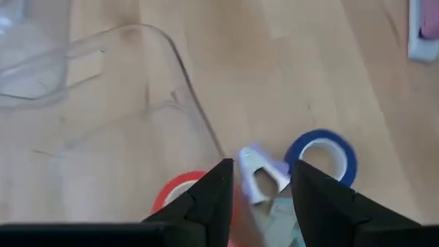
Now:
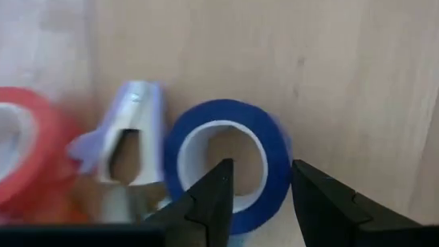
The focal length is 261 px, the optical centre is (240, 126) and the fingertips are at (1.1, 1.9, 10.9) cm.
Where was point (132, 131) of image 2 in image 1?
[258, 169]
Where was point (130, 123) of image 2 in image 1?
[255, 166]
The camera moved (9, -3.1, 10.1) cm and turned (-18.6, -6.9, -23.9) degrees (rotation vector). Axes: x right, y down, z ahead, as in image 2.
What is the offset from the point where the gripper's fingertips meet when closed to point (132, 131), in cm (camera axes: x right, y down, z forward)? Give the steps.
Match in image 1: (258, 169)
Lens distortion: small
Without the rotation = (258, 169) rotated by (18.6, 6.9, 23.9) degrees = (288, 96)
Disparity in x = 288 - 132 = 156 px
Pixels from centre = 288 - 240 = 48 px
Depth = (focal length * move right - pixels from centre * move ahead) / disparity = (261 * 9 - 48 * 10.1) / 156 = (2349 - 484.8) / 156 = 1864.2 / 156 = 12.0 cm
Right of the camera = (x - centre x) * depth / focal length = (132 - 240) * 12.0 / 261 = -5.0 cm
Down from the camera = (y - centre y) * depth / focal length = (131 - 126) * 12.0 / 261 = 0.2 cm
Offset = (right, down, depth) - fingertips = (-5.0, 0.2, 12.0) - (1.1, 1.9, 10.9) = (-6.1, -1.7, 1.1) cm
Would the fingertips close on that exact spot? no
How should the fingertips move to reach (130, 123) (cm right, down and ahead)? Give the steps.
Match in image 1: (255, 166)
Lens distortion: small
Without the rotation = (255, 166) rotated by (18.6, 6.9, 23.9) degrees = (286, 92)
Disparity in x = 286 - 130 = 156 px
Pixels from centre = 286 - 240 = 46 px
Depth = (focal length * move right - pixels from centre * move ahead) / disparity = (261 * 9 - 46 * 10.1) / 156 = (2349 - 464.6) / 156 = 1884.4 / 156 = 12.1 cm
Right of the camera = (x - centre x) * depth / focal length = (130 - 240) * 12.1 / 261 = -5.1 cm
Down from the camera = (y - centre y) * depth / focal length = (123 - 126) * 12.1 / 261 = -0.1 cm
Offset = (right, down, depth) - fingertips = (-5.1, -0.1, 12.1) - (1.1, 1.9, 10.9) = (-6.2, -2.0, 1.2) cm
Would the fingertips close on that exact spot? no
